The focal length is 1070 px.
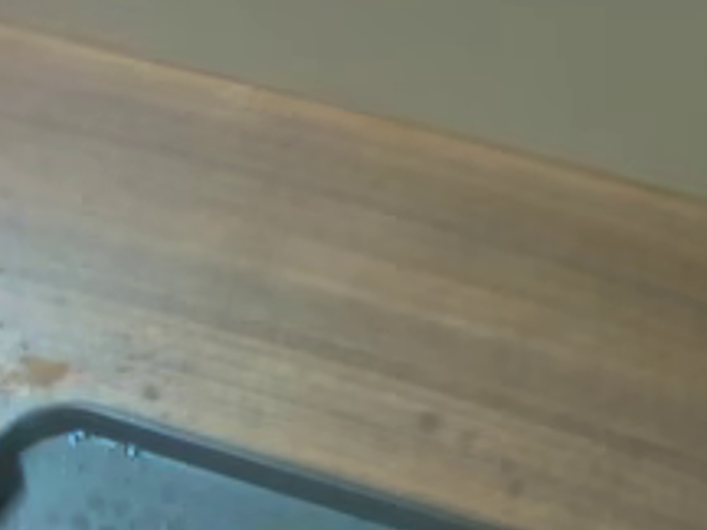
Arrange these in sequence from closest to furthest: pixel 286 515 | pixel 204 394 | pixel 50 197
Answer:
pixel 286 515 → pixel 204 394 → pixel 50 197

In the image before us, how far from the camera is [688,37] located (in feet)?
2.255

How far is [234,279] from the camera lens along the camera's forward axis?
0.745 m

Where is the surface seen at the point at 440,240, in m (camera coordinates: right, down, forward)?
(0.064, -0.016, 0.762)

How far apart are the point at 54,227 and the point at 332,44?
239 mm

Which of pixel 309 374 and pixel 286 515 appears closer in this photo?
pixel 286 515

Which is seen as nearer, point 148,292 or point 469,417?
point 469,417

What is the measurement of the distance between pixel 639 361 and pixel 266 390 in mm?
243

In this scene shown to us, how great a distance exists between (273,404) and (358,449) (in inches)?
2.52

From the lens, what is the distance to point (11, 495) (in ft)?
2.098

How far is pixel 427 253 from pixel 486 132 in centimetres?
12.3

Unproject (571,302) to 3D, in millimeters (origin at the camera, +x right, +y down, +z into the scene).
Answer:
(150, 26, 718)

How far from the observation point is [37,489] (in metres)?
0.640

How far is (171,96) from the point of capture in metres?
0.874

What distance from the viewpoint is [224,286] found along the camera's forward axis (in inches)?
29.24

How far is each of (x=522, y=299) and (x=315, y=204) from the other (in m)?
0.169

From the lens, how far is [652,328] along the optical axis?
2.303 feet

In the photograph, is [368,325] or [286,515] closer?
[286,515]

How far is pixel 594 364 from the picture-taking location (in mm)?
684

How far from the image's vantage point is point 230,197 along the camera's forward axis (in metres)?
0.798

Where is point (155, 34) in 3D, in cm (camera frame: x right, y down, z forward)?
(-15.0, -17.7, 88.2)

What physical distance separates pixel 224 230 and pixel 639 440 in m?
0.326

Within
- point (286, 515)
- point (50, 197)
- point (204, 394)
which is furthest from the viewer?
point (50, 197)
